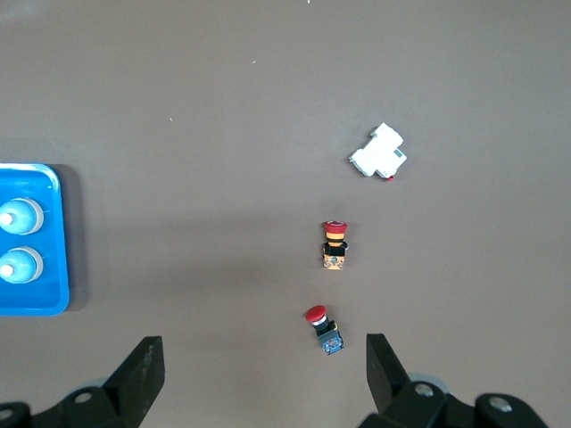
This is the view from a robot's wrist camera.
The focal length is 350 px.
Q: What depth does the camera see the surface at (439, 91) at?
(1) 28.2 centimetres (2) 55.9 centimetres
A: 2
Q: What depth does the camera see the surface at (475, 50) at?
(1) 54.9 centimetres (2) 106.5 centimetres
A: 1
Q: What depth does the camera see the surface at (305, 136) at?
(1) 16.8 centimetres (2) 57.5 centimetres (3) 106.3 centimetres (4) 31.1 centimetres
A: 2
